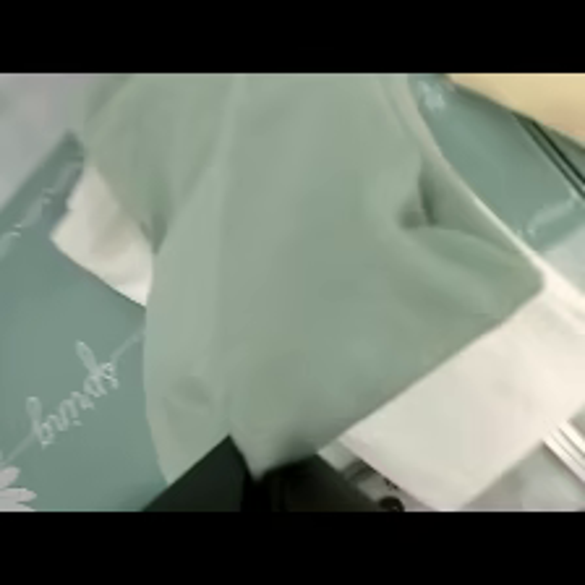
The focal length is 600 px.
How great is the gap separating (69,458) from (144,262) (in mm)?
189

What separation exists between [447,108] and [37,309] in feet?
1.042

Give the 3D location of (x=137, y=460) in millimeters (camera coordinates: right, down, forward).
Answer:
(-94, 109, 480)

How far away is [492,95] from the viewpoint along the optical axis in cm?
35.7

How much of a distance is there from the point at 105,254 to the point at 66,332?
0.078 m

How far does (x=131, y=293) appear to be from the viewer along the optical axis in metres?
0.420

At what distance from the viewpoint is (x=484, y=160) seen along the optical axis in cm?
37.3

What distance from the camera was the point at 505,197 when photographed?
378 millimetres

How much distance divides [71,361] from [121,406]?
0.168 ft

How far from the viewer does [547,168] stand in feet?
1.218

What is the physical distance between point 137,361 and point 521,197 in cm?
28.8

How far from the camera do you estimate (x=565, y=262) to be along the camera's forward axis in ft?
1.266

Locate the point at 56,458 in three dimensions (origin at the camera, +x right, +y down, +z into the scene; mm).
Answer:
(-162, 109, 490)

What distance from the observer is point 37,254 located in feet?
1.437

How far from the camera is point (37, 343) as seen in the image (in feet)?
1.508

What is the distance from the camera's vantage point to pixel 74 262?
0.435 m

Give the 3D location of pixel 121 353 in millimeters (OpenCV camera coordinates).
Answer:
(-100, 22, 452)

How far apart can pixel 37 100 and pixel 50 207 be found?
2.82 inches
